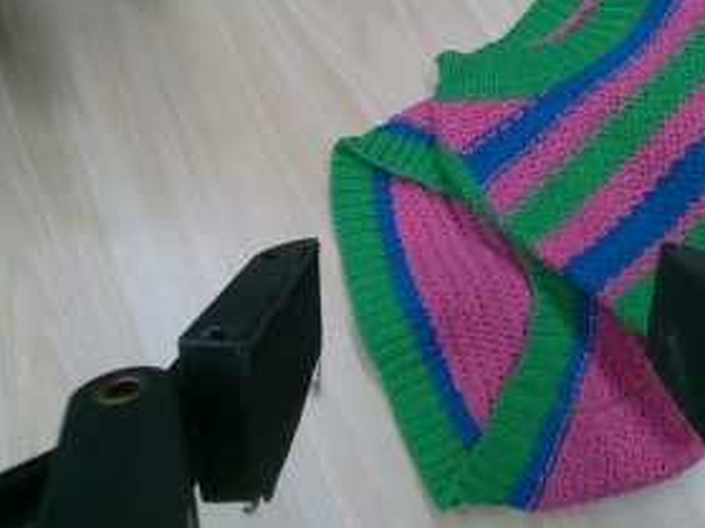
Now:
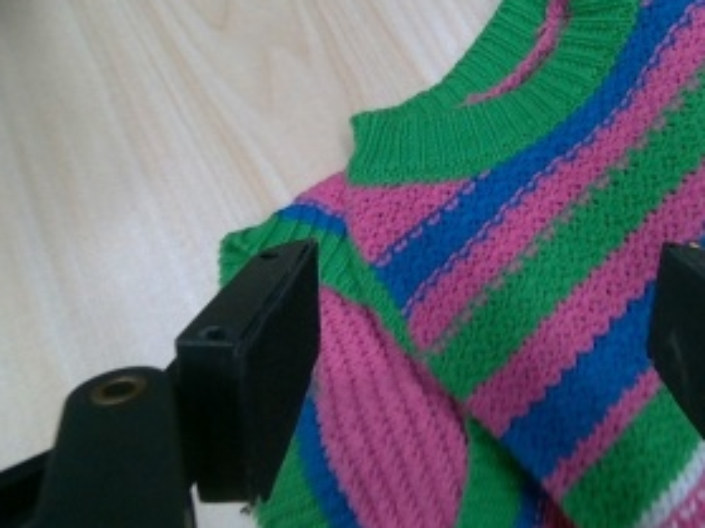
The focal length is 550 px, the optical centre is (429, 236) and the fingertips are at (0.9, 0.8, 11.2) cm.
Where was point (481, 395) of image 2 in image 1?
[545, 243]
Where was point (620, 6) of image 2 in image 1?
out of view
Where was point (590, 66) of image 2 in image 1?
[623, 18]
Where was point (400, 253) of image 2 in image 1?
[479, 147]
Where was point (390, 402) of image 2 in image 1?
[470, 262]
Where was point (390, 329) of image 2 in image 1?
[471, 204]
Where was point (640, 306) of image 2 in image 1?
[667, 182]
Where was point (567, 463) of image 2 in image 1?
[615, 281]
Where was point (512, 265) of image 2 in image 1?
[566, 158]
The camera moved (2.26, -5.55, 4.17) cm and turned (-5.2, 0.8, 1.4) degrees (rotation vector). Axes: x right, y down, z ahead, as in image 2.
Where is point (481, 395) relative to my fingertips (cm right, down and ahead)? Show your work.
Same point in image 1: (545, 243)
Lens distortion: small
Without the rotation = (545, 243) rotated by (5.2, -0.8, -1.4) degrees = (537, 190)
Disparity in y = 190 - 395 = -205 px
Pixels from centre = 190 - 236 = -46 px
Depth = (focal length × move down - pixels from centre × move ahead) / disparity = (550 × (-5.55) - (-46) × 4.17) / (-205) = (-3052.5 - (-191.82)) / (-205) = -2860.68 / (-205) = 14.0 cm
Right of the camera = (x - centre x) × depth / focal length = (481 - 429) × 14.0 / 550 = 1.3 cm
Down from the camera = (y - centre y) × depth / focal length = (395 - 236) × 14.0 / 550 = 4.0 cm
From the fingertips = (right, down, depth) - fingertips = (1.3, 4.0, 14.0) - (0.9, 0.8, 11.2) = (0.4, 3.2, 2.8) cm
Would the fingertips close on that exact spot? no
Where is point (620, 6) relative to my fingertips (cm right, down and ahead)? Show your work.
Same point in image 1: out of view, so can't triangulate
Depth by eye ≈ 16.2 cm
Right of the camera = (x - centre x) × depth / focal length = (620 - 429) × 16.2 / 550 = 5.6 cm
Down from the camera = (y - centre y) × depth / focal length = (6 - 236) × 16.2 / 550 = -6.8 cm
From the fingertips = (right, down, depth) - fingertips = (5.6, -6.8, 16.2) - (0.9, 0.8, 11.2) = (4.7, -7.6, 5.0) cm
Would the fingertips close on that exact spot? no
